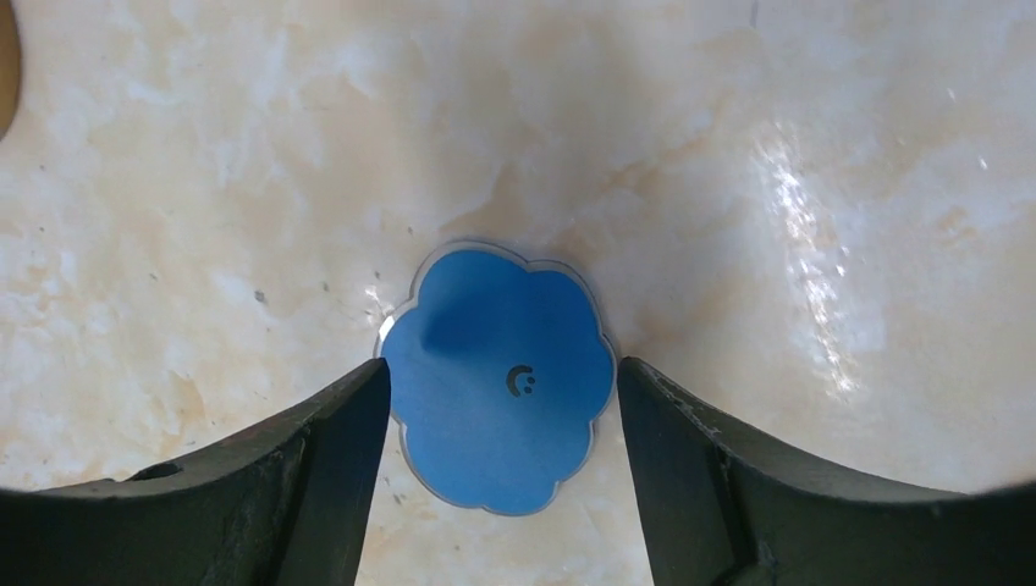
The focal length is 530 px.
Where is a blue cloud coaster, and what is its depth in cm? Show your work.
Position in the image: (494, 348)
Edge pixels: (379, 351), (602, 408)
Apparent span = √((602 - 379)² + (408 - 351)²) = 230 px
Actual span ≈ 7.2 cm
Distance from the camera = focal length · actual span / apparent span = 530 · 7.2 / 230 = 16.6 cm
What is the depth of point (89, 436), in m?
0.21
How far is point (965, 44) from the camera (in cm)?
11.3
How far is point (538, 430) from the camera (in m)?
0.16
